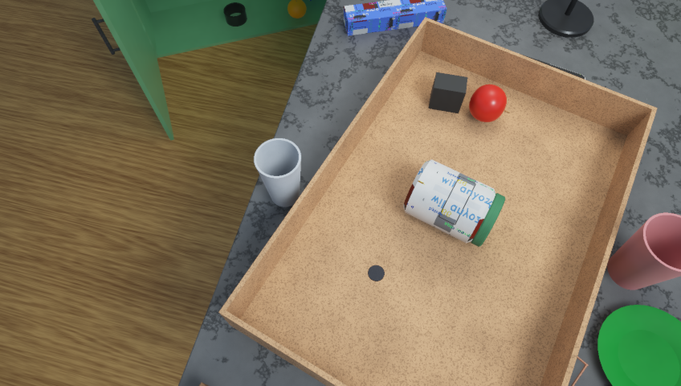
Of the block at (447, 92) and the jar at (454, 203), which has the smaller depth? Answer: the jar
0.3 m — is the cup at (640, 259) closer than that to the camera? Answer: no
depth from camera for the coin at (376, 273)
I need it in meters. Answer: 0.675 m
What is the distance between the spot at pixel (483, 268) and the coin at (376, 273), measured point to point in meters? Answer: 0.156 m
Which has more distance from the camera: the spot at pixel (401, 215) or the spot at pixel (33, 343)? Answer: the spot at pixel (33, 343)
What distance is there between the block at (447, 92) and the jar at (454, 203) in meters? Answer: 0.226 m
Find the depth of the spot at pixel (83, 347). I need it in meters. Answer: 1.377 m
From this vantage point, how far off is the spot at pixel (483, 268) in meters? Answer: 0.681 m
